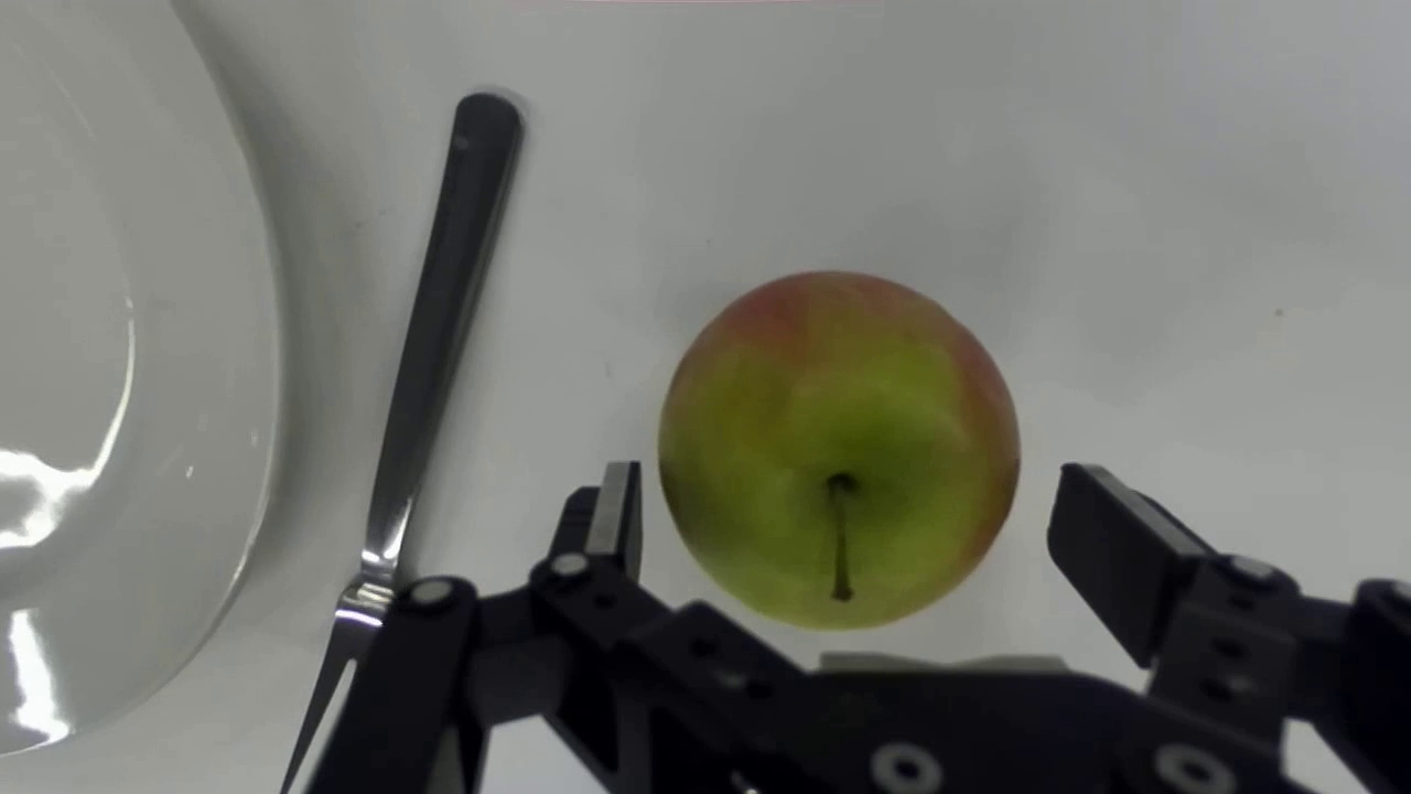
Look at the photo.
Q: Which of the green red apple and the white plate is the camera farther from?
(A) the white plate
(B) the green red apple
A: A
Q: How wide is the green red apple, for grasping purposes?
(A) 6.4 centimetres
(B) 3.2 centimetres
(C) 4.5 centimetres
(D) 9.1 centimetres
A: A
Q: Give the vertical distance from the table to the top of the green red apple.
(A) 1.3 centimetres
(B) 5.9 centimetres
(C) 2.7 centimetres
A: B
